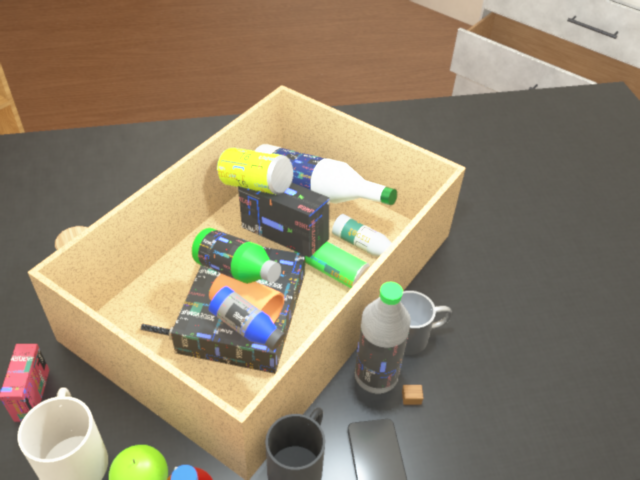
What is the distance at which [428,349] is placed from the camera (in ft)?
3.658

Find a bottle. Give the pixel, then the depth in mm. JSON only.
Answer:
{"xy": [360, 235], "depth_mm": 1230}

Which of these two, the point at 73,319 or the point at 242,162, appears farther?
the point at 242,162

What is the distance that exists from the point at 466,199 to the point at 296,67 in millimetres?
1938

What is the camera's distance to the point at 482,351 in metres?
1.116

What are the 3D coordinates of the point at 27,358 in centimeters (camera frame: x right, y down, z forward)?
(-42.8, 17.3, 99.1)

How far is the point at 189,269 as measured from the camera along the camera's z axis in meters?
1.210

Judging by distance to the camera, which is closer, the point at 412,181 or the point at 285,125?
the point at 412,181

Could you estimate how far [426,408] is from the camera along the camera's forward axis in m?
1.040

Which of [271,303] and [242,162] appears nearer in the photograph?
[271,303]

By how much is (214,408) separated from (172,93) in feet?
7.599

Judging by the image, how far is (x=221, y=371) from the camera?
106.8cm

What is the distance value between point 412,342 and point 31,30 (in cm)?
291.0

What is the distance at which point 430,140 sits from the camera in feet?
4.900

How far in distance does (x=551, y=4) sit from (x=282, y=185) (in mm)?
1360

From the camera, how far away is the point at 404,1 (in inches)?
141.41

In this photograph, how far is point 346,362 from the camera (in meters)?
1.092

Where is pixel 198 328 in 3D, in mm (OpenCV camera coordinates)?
(-189, 138, 1053)
